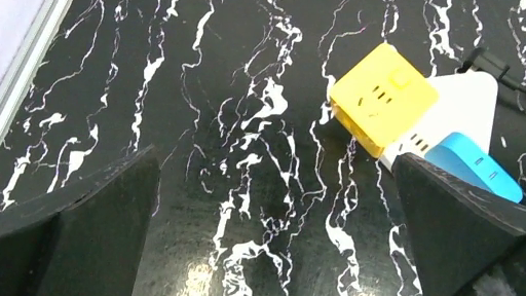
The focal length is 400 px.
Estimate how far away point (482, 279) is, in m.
0.086
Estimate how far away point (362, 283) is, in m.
0.324
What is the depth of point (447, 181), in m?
0.110
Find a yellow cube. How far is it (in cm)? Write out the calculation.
Position in the image: (381, 99)
Edge pixels: (353, 68), (410, 129)
Apparent size = sqrt((410 - 353)^2 + (129 - 68)^2) = 83 px
Real size ≈ 6.0 cm
Depth = focal length * real size / apparent size = 400 * 6.0 / 83 = 28.9 cm
